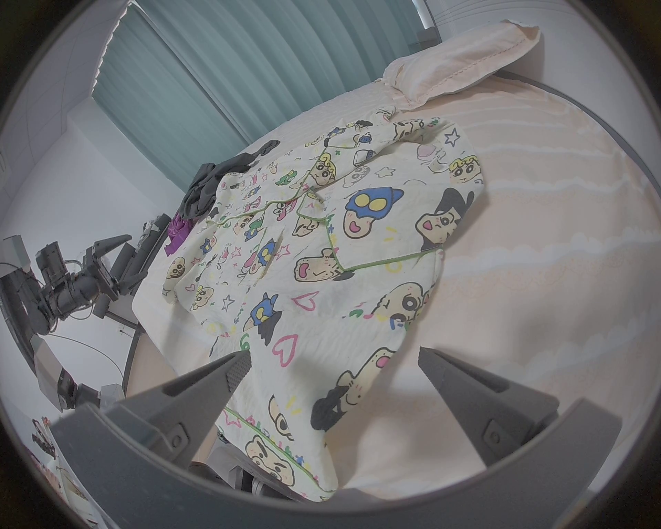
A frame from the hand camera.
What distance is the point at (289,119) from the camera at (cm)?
125.3

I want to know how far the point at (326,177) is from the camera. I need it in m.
0.230

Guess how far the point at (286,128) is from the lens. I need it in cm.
76.4

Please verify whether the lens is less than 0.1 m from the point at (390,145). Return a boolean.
False

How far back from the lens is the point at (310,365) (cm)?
10.3

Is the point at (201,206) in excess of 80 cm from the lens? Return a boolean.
False

